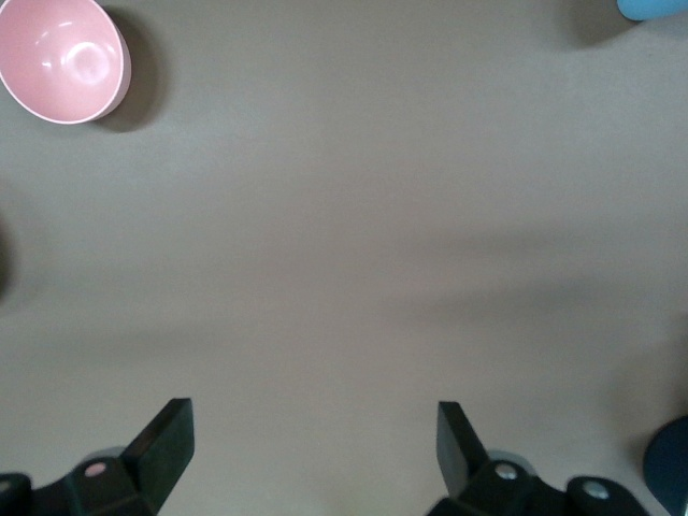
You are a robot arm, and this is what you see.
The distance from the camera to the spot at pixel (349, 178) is 499 millimetres.
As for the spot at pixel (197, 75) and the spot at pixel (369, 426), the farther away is the spot at pixel (369, 426).
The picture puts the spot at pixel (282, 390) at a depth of 565 millimetres.
